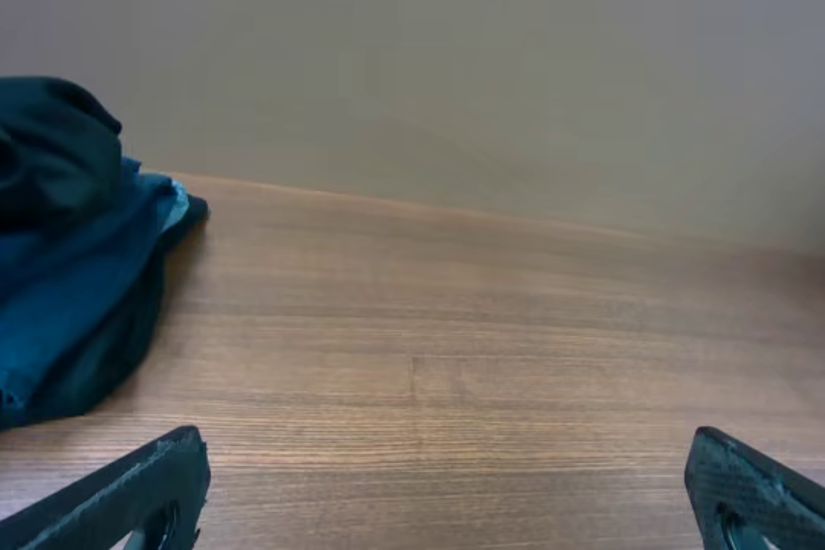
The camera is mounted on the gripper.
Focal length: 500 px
TCP to the cloth at column 42, row 145 along tool axis (millimetres): 229
horizontal and vertical TCP correction for the cloth at column 42, row 145 (millimetres): left: 247; up: 13
